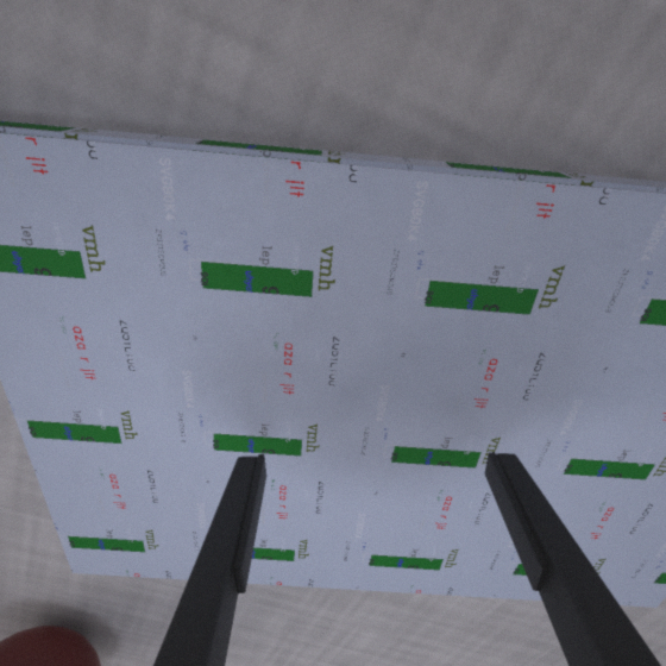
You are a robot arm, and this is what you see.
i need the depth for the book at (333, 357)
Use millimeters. ~113 mm
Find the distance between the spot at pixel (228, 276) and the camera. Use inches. ~4.0 in
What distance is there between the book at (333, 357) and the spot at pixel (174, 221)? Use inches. ~1.9 in
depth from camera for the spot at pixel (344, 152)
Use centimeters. ~9.6 cm
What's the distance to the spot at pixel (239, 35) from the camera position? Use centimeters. ~8.6 cm
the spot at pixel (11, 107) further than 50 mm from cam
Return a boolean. true
